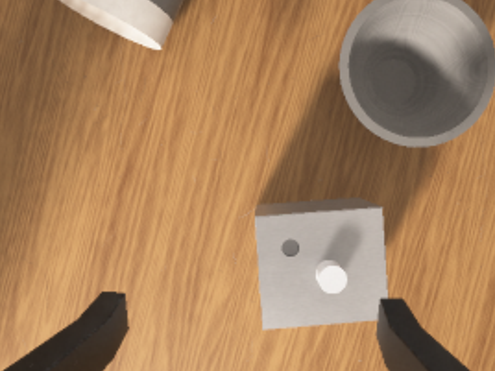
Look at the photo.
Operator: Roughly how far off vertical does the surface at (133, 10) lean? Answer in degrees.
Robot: Around 51 deg.
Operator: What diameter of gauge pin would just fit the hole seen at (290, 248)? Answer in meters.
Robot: Around 0.009 m.
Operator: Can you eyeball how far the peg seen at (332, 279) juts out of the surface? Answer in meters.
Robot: Around 0.011 m.
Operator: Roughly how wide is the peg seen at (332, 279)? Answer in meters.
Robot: Around 0.013 m.
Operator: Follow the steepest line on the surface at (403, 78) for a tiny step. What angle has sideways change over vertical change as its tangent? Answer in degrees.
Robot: Around 89 deg.
